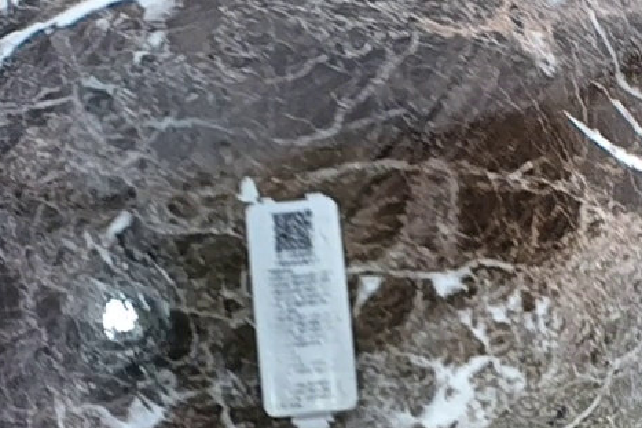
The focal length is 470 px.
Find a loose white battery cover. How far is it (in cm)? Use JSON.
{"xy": [300, 307], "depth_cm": 11.9}
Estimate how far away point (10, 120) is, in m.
0.13
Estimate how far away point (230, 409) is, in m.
0.12
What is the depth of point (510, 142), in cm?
12.6
